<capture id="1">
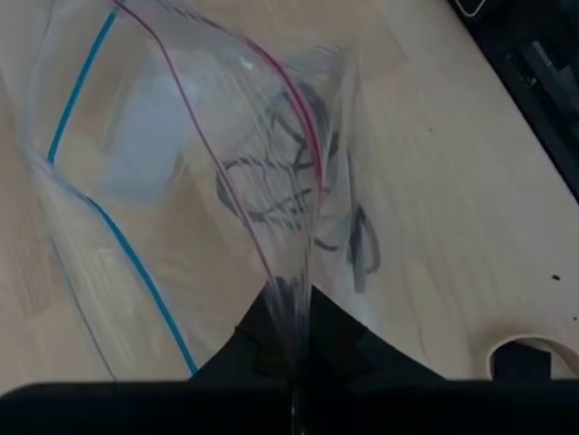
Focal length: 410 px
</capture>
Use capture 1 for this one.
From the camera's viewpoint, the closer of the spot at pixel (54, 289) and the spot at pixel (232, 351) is the spot at pixel (232, 351).
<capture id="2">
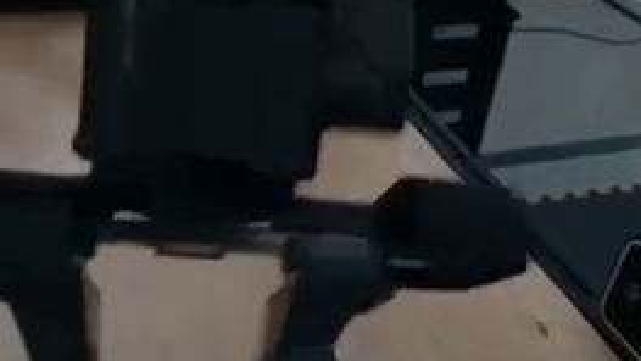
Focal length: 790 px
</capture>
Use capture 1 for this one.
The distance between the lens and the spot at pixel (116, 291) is 221 mm.
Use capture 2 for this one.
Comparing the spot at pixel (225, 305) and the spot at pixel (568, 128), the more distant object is the spot at pixel (568, 128).
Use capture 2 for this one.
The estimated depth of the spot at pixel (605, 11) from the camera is 2895 mm.
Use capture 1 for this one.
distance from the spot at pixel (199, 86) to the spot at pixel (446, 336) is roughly 178 mm
